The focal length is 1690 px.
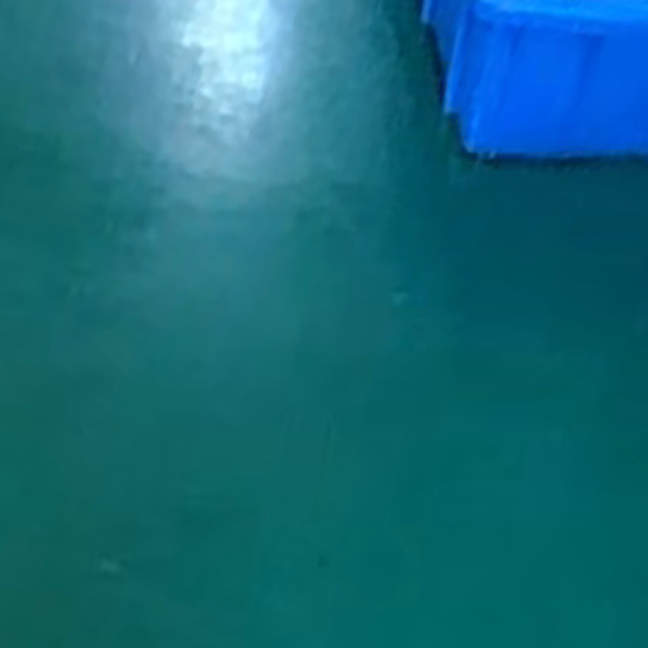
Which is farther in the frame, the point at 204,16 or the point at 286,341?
the point at 204,16

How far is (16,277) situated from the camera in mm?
477

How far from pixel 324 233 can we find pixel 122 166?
0.064 metres

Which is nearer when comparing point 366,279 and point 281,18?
point 366,279

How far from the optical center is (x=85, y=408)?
0.448 metres

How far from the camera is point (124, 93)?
1.773ft

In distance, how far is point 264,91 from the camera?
21.68 inches

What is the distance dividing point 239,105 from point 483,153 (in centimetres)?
8.0

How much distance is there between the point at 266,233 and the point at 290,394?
0.066m

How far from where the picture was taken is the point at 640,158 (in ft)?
1.773

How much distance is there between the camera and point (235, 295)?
19.07 inches

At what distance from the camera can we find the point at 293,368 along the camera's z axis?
0.467 metres

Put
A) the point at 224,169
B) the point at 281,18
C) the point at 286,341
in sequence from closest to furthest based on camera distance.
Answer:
the point at 286,341 → the point at 224,169 → the point at 281,18

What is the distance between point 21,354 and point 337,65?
0.540ft

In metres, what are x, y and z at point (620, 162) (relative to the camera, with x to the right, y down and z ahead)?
(0.093, -0.051, 0.538)

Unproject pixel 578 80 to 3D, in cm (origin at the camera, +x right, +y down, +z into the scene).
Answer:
(7.5, -7.2, 50.6)

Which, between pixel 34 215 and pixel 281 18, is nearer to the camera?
pixel 34 215

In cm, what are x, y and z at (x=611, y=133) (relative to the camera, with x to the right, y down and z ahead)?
(9.0, -5.9, 53.3)

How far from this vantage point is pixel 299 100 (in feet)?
1.797

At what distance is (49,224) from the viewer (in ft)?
1.613

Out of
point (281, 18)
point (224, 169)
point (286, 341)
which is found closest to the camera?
point (286, 341)

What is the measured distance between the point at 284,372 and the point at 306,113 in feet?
0.369

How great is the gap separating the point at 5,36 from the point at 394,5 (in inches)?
5.14
